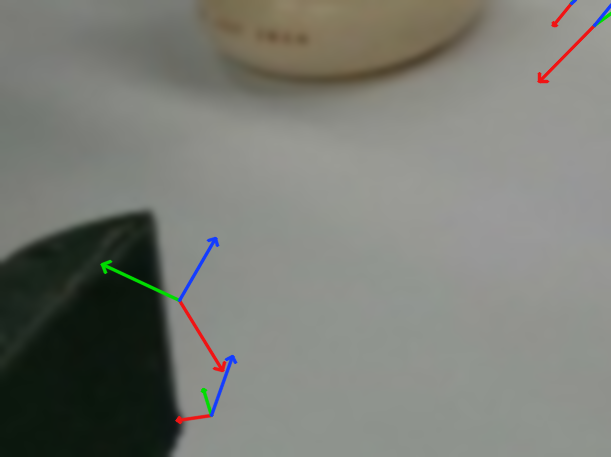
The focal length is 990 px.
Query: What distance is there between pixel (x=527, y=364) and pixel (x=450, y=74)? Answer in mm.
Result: about 138 mm
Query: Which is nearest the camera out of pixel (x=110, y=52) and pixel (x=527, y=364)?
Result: pixel (x=527, y=364)
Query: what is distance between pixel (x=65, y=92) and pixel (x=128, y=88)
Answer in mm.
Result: about 22 mm
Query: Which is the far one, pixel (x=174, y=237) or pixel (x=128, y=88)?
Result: pixel (x=128, y=88)
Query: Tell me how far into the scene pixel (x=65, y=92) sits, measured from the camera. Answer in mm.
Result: about 362 mm
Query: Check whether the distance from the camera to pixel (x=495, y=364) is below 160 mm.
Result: no
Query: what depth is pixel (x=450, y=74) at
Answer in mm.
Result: about 324 mm
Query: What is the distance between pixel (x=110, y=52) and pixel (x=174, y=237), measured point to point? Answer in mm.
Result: about 130 mm
